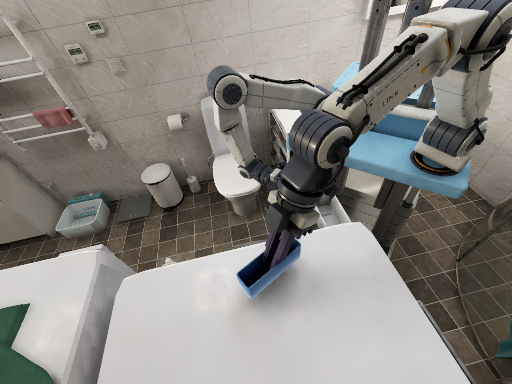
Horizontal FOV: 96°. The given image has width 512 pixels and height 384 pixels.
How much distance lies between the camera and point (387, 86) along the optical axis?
28.6cm

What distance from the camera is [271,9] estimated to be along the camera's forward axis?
146.7 centimetres

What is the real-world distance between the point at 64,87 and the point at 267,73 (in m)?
1.401

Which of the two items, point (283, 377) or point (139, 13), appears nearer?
point (283, 377)

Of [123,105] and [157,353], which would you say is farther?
[123,105]

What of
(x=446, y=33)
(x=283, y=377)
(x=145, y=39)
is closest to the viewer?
(x=446, y=33)

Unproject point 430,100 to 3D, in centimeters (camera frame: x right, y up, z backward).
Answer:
(54.2, 28.4, -71.4)

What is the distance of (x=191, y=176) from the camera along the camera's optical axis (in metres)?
2.219

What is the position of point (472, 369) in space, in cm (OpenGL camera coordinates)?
(111.2, -91.1, -118.0)

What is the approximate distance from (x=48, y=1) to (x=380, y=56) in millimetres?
1808

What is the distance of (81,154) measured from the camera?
1904mm

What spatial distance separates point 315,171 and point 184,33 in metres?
1.610

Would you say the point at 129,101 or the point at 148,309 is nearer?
the point at 148,309

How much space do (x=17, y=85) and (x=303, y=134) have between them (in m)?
2.087

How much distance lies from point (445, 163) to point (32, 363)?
105.1 centimetres

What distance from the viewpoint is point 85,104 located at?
64.66 inches

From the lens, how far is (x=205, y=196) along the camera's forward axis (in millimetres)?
2213

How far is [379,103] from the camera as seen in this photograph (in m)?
0.296

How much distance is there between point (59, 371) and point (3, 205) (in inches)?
79.04

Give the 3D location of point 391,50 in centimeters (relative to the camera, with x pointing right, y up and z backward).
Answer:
(18.0, 18.8, -30.5)

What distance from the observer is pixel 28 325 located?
0.475 meters

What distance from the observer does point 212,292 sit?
1.575 ft

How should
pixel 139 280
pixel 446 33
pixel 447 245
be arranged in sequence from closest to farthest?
pixel 446 33 < pixel 139 280 < pixel 447 245
